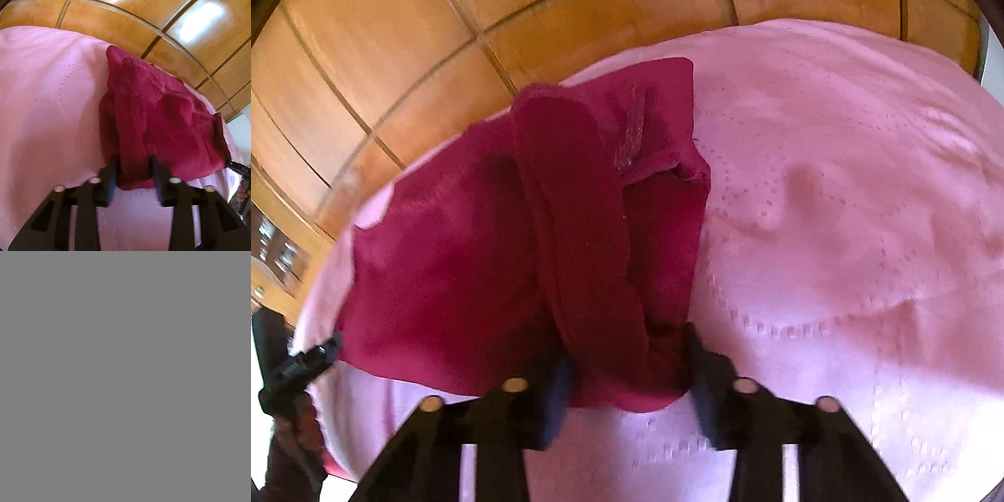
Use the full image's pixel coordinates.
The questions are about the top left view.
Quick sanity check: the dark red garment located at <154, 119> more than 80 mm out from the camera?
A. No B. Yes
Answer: B.
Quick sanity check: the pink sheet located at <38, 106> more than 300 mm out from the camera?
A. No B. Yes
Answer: A.
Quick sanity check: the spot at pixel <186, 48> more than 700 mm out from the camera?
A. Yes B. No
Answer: B.
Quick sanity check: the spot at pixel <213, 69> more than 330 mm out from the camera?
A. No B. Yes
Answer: B.
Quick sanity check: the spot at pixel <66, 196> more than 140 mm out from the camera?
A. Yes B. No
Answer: B.
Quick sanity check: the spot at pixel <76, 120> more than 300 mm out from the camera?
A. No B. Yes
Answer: A.
